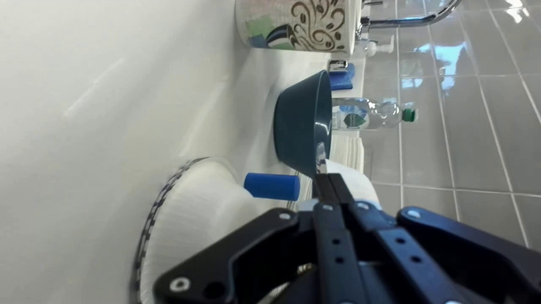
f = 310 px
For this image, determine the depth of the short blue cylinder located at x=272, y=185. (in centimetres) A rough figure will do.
~35 cm
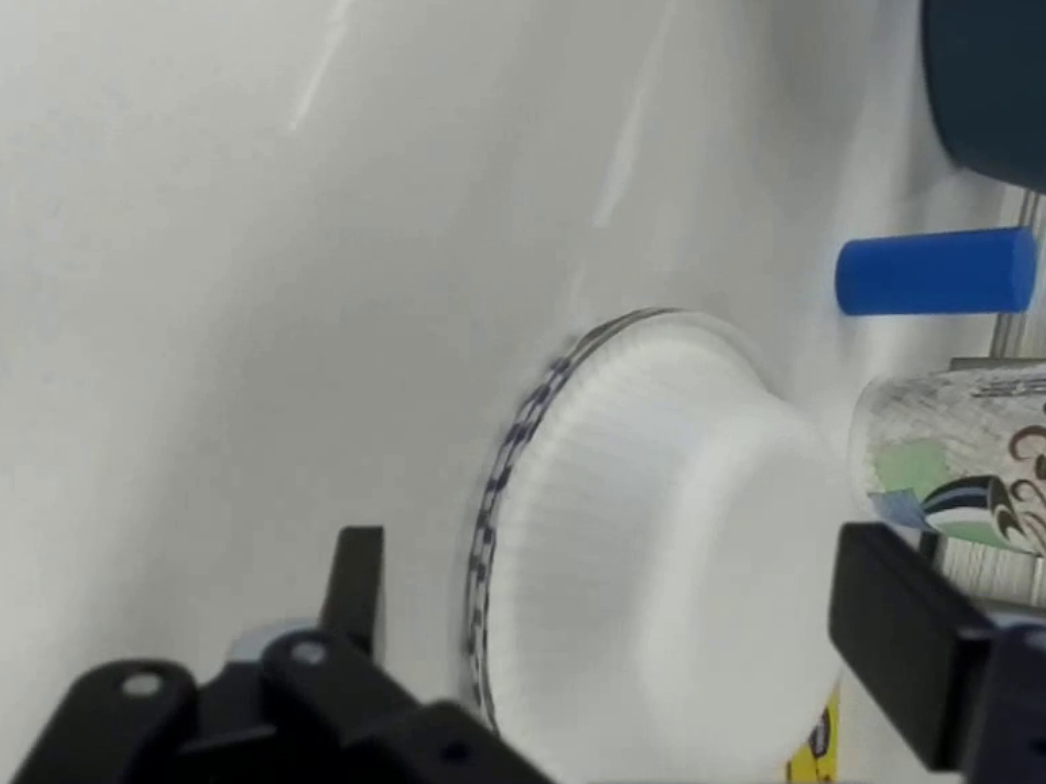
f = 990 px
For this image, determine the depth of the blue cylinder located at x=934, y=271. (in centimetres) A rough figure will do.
~35 cm
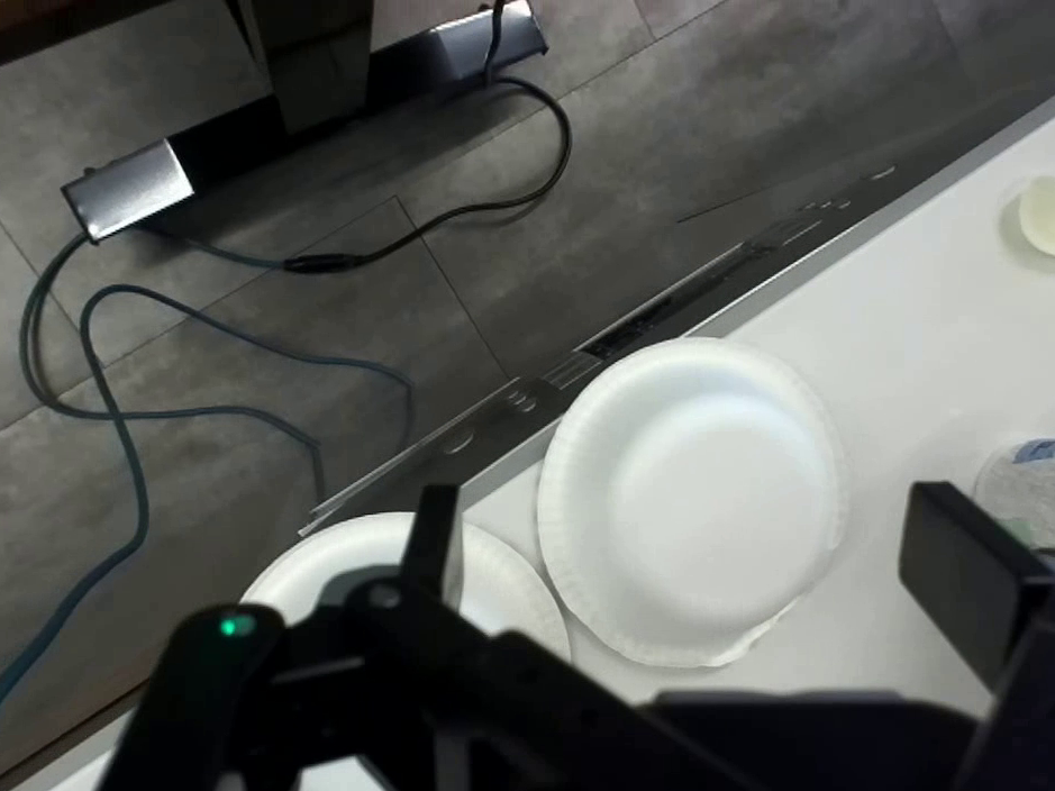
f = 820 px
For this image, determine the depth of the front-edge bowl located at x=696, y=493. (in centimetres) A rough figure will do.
~34 cm
